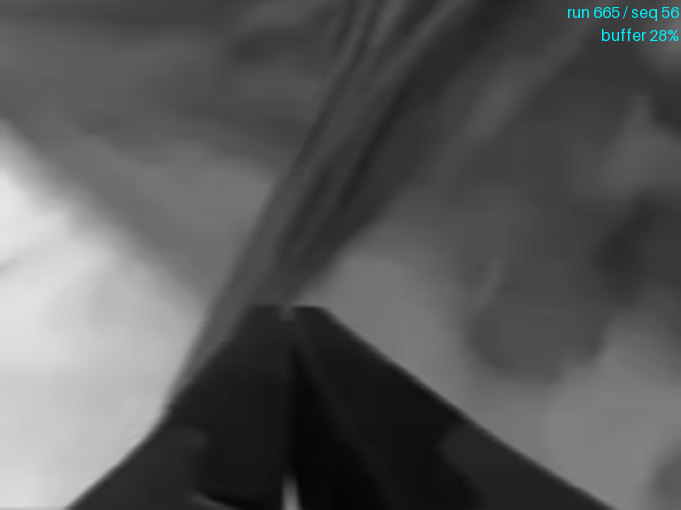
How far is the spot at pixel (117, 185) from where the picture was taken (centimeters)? 15.0 cm
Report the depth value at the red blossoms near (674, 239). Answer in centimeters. 14.6 cm
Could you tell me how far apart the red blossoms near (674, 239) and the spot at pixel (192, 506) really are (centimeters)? 11.0 cm
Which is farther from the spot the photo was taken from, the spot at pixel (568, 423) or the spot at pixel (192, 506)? the spot at pixel (568, 423)
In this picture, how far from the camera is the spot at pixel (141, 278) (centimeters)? 15.3 cm
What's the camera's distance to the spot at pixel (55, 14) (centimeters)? 14.6 cm
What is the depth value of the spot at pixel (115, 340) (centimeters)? 15.5 cm
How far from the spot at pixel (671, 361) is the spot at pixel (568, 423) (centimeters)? 2.0 cm
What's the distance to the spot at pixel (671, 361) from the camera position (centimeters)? 15.1 cm
